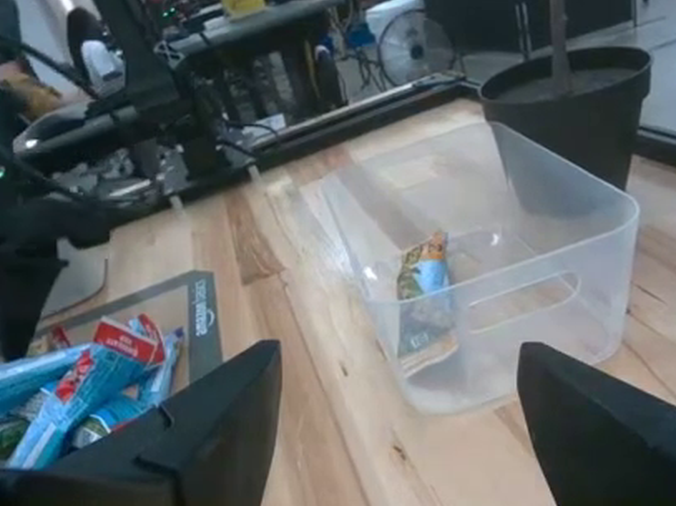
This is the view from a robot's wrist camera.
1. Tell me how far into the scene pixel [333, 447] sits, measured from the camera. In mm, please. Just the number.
286
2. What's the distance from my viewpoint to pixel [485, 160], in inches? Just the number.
20.2
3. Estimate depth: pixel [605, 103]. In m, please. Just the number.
0.360
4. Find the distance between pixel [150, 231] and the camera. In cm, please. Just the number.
66.8
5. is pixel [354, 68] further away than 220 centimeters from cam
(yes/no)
Yes
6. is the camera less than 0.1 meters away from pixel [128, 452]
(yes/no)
Yes
